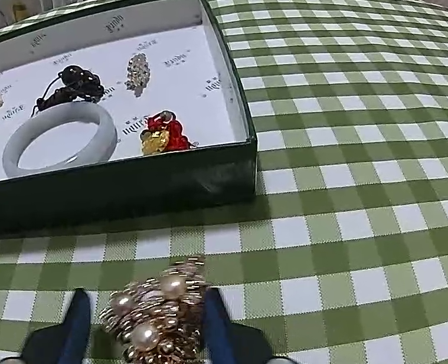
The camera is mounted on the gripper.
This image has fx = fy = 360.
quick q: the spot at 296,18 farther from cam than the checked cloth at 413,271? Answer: Yes.
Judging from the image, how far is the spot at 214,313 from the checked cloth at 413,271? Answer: Approximately 9 cm.
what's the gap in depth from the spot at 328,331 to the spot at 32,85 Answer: Approximately 14 cm.
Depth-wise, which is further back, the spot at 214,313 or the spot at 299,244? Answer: The spot at 299,244.
